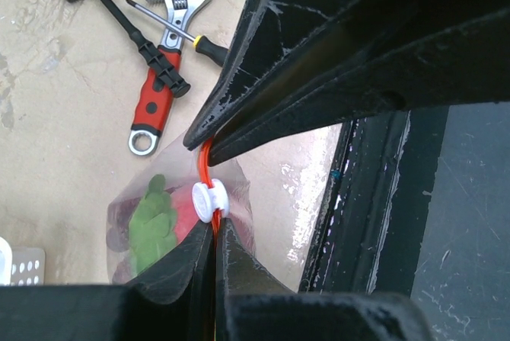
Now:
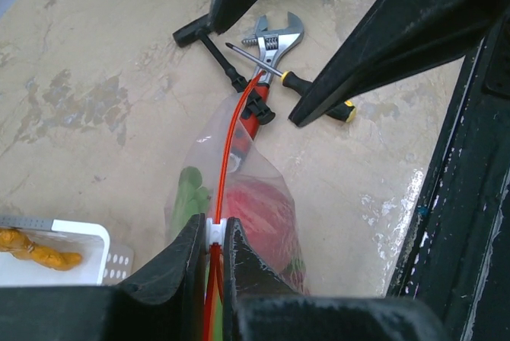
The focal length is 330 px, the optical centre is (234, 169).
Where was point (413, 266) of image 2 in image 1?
[329, 228]
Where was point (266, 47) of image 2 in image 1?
[174, 6]
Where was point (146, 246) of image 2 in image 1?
[58, 242]
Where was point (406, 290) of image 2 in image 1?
[323, 250]
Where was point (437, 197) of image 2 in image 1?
[347, 161]
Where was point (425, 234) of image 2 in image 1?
[339, 197]
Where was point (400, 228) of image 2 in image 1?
[317, 193]
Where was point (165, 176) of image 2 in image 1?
[71, 161]
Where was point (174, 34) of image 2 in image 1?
out of view
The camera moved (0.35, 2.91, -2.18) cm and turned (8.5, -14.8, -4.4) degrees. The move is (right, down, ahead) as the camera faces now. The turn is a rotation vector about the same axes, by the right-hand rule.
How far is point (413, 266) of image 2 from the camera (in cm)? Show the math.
Match in image 1: (329, 228)
Lens distortion: small
With the camera's turn undone = (329, 228) rotated by (-8.5, 14.8, 4.4) degrees = (430, 303)
Disparity in y = 303 - 266 = 37 px
Pixels from centre = 303 - 169 = 134 px
Depth = (focal length * move down - pixels from centre * move ahead) / disparity = (330 * 2.91 - 134 * (-2.18)) / 37 = (960.3 - (-292.12)) / 37 = 1252.42 / 37 = 33.8 cm
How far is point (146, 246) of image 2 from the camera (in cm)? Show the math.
Match in image 1: (58, 242)
Lens distortion: small
With the camera's turn undone = (58, 242) rotated by (-8.5, 14.8, 4.4) degrees = (145, 276)
Disparity in y = 276 - 246 = 30 px
Pixels from centre = 276 - 169 = 107 px
Depth = (focal length * move down - pixels from centre * move ahead) / disparity = (330 * 2.91 - 107 * (-2.18)) / 30 = (960.3 - (-233.26)) / 30 = 1193.56 / 30 = 39.8 cm
